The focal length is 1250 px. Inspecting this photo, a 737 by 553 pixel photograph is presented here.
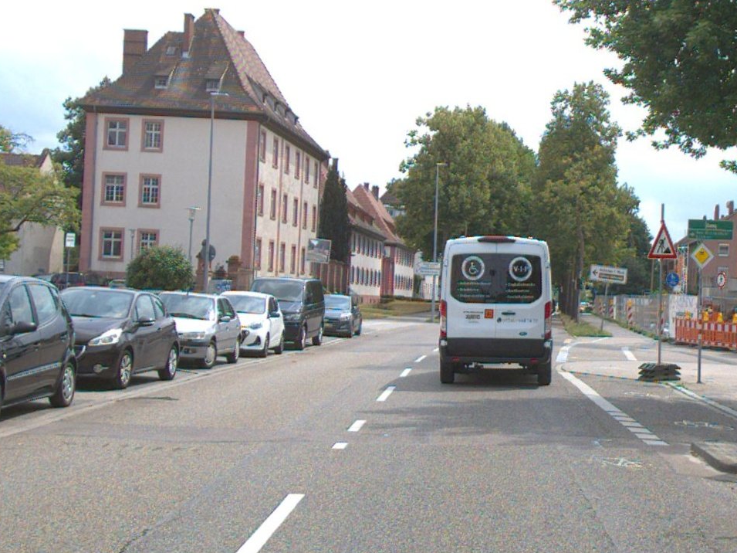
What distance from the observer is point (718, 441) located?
13.1 meters

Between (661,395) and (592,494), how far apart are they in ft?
38.6

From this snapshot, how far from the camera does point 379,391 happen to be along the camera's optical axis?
20335 mm

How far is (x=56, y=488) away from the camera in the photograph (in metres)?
9.93

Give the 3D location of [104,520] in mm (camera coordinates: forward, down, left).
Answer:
(8664, 1571, 1772)

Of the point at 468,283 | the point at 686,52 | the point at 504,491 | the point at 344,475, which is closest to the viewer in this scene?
the point at 504,491

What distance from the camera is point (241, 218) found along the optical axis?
7953cm

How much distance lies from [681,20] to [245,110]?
62426mm

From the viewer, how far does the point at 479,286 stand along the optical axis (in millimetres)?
21028

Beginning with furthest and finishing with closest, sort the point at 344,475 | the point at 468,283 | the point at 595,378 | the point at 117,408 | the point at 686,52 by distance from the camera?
the point at 595,378 → the point at 468,283 → the point at 686,52 → the point at 117,408 → the point at 344,475

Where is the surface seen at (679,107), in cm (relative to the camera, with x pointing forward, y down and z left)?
(1895, -249, -481)

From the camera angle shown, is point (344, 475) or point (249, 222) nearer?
point (344, 475)

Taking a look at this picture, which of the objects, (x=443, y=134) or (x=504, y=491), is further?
(x=443, y=134)

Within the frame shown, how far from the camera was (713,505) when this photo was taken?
9.38 meters

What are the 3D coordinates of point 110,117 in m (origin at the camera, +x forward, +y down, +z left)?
(80.80, -9.51, 16.07)

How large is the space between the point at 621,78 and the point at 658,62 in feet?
3.22

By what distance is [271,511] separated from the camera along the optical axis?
8.98 meters

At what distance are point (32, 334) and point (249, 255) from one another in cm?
6477

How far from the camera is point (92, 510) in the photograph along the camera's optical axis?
9.11 metres

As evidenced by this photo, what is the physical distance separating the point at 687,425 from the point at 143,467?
777cm

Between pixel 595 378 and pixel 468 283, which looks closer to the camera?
pixel 468 283

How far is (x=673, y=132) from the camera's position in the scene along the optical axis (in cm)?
2082

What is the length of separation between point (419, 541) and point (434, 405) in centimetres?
1000
